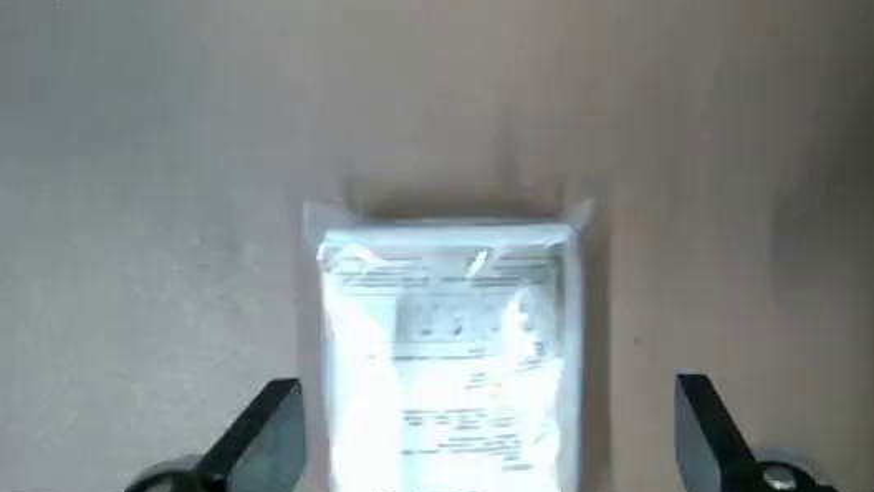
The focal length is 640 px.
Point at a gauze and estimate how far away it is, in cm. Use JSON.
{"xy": [449, 380], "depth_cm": 19.2}
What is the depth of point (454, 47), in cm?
19.4
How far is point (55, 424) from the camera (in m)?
0.212
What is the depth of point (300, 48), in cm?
19.6
